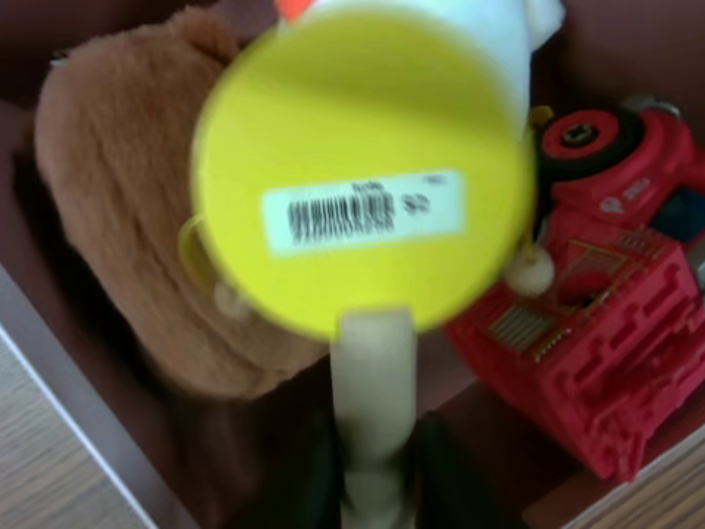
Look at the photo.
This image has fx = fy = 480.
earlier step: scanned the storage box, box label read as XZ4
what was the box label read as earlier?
XZ4
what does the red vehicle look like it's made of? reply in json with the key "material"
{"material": "plastic"}
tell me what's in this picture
a gripper is holding a round yellow thing with a pale handle over an open box that has a fuzzy brown item, something white and a red toy vehicle in it.
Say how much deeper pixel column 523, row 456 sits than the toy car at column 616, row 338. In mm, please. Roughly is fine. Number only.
37
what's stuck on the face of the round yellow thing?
a white barcode sticker
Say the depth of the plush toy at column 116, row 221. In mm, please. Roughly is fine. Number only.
105
